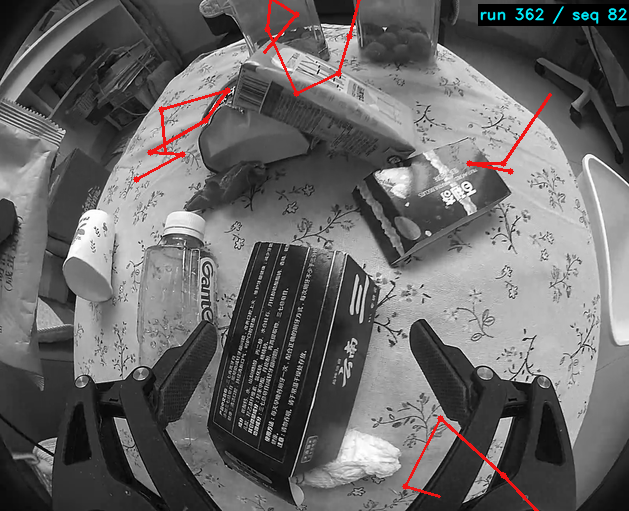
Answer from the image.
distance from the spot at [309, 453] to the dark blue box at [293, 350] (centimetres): 5
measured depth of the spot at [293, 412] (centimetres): 8
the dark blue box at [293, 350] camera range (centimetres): 10
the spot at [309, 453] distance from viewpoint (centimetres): 8
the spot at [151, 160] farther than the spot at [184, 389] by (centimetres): 17
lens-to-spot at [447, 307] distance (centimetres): 13
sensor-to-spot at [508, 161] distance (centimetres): 15
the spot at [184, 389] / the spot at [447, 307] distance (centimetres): 15
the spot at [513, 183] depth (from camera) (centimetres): 14
